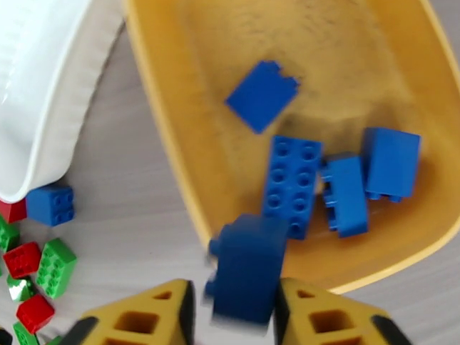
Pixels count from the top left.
Operator: If the long green brick at (58,264) and the blue lego at (265,92) swapped places, which way would the blue lego at (265,92) have to move across the image, left or right?
[A] left
[B] right
Robot: A
Operator: Ignoring the half of the frame that the long green brick at (58,264) is in, which half remains to look at, left or right?
[A] right
[B] left
Robot: A
